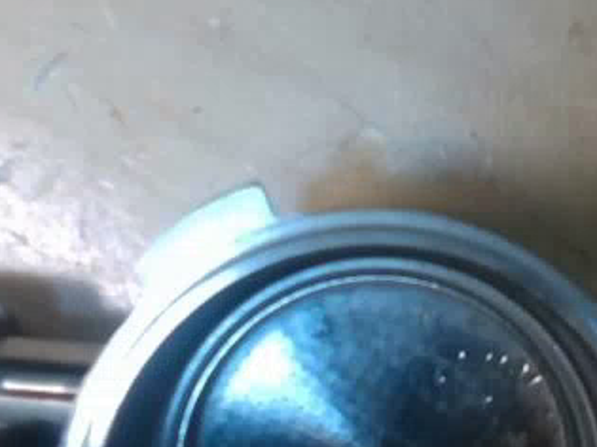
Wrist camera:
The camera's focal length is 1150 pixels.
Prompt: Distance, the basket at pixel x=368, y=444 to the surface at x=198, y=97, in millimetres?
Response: roughly 55 millimetres

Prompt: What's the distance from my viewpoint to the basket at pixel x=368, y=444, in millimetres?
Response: roughly 108 millimetres

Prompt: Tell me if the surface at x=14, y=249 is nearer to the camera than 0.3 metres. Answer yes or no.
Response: yes

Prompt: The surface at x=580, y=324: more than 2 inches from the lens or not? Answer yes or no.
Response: yes

